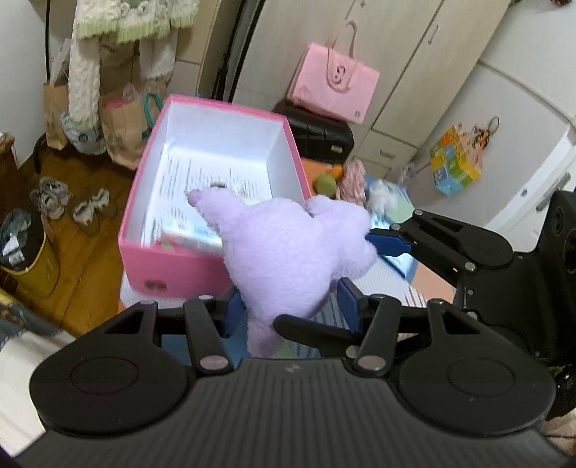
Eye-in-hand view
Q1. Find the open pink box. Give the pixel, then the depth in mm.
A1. (173, 266), 222 mm

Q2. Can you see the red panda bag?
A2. No

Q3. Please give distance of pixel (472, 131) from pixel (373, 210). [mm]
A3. Around 821 mm

